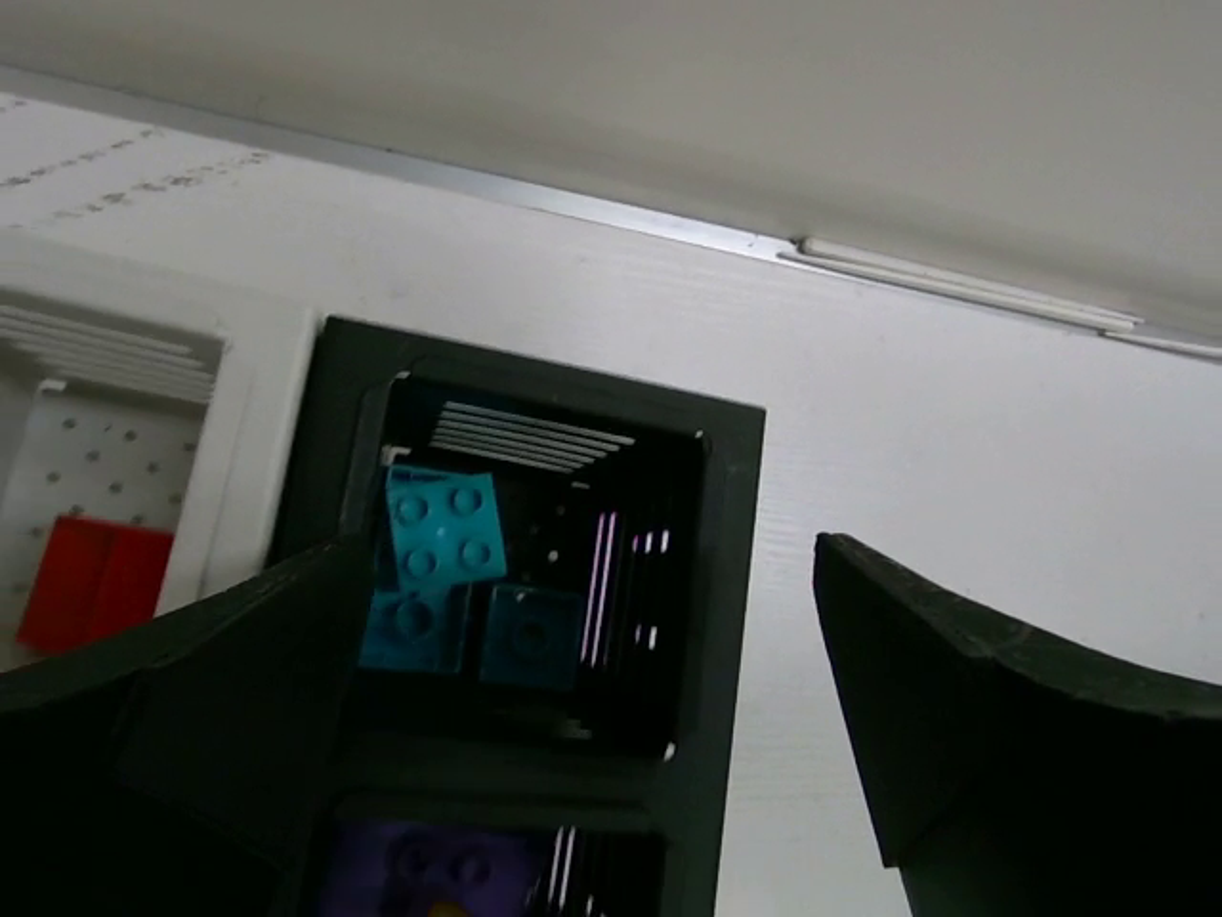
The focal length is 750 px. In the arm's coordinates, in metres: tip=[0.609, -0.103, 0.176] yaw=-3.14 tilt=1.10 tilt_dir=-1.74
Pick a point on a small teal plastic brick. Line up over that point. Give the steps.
Small teal plastic brick: pixel (531, 639)
Where the gripper would land: (513, 570)
Offset right in the image ≈ 0.010 m
Offset up in the image ≈ -0.020 m
Image right, in the arm's axes = (cos(yaw), sin(yaw)) = (cos(-3.14), sin(-3.14)) = (-1.000, -0.002)
Image up, in the arm's axes = (-sin(yaw), cos(yaw)) = (0.002, -1.000)
Move = offset right · image right + offset up · image up = 0.010 · (-1.000, -0.002) + (-0.020) · (0.002, -1.000) = (-0.010, 0.020) m
Goal = tip + move = (0.609, -0.103) + (-0.010, 0.020) = (0.599, -0.083) m
Length of the move = √((-0.010)² + 0.020²) = 0.022 m
Already lined up (within 0.02 m)? 0.022 ≥ 0.02, so no
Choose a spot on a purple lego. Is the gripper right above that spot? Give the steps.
Purple lego: pixel (392, 868)
Where the gripper would land: (513, 570)
Offset right in the image ≈ -0.032 m
Offset up in the image ≈ -0.076 m
Image right, in the arm's axes = (cos(yaw), sin(yaw)) = (cos(-3.14), sin(-3.14)) = (-1.000, -0.002)
Image up, in the arm's axes = (-sin(yaw), cos(yaw)) = (0.002, -1.000)
Move = offset right · image right + offset up · image up = -0.032 · (-1.000, -0.002) + (-0.076) · (0.002, -1.000) = (0.032, 0.076) m
Goal = tip + move = (0.609, -0.103) + (0.032, 0.076) = (0.641, -0.027) m
Length of the move = √(0.032² + 0.076²) = 0.082 m
Lined up (within 0.02 m)? 0.082 ≥ 0.02, so no
